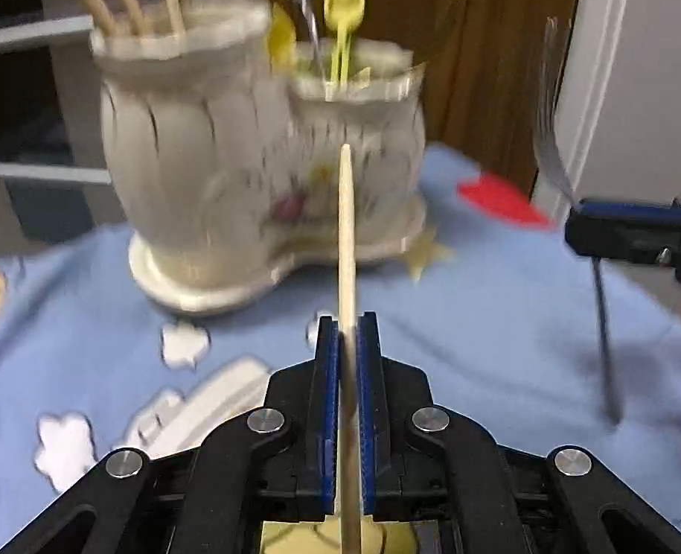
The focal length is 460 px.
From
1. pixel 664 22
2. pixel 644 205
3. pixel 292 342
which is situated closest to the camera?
pixel 644 205

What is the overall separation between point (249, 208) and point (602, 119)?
1.084 feet

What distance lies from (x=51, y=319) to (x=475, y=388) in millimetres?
234

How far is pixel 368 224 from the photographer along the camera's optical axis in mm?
249

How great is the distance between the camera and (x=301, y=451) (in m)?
0.080

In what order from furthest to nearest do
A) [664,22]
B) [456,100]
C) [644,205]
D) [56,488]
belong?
1. [456,100]
2. [664,22]
3. [56,488]
4. [644,205]

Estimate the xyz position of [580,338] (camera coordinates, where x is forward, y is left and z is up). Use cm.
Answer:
(23.8, -13.7, -3.9)

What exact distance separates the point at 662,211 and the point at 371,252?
158mm

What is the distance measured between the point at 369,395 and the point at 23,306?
0.237m

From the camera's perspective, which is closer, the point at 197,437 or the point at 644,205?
the point at 644,205

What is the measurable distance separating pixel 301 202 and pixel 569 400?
0.562 feet

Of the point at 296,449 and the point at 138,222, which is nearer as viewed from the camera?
the point at 296,449

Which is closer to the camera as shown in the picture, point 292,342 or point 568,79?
point 292,342

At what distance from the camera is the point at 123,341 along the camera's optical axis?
227 mm

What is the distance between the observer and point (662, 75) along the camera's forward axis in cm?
30.4

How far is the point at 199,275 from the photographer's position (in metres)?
0.230

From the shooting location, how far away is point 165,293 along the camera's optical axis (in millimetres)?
230

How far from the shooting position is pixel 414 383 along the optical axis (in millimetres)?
94

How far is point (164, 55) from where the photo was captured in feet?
0.488

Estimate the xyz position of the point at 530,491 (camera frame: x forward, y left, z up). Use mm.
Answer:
(70, -33, -39)

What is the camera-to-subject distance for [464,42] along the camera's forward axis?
0.418 m

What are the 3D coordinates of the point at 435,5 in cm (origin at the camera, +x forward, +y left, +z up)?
(39.4, -9.5, 26.9)

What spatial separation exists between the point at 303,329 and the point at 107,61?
6.42 inches
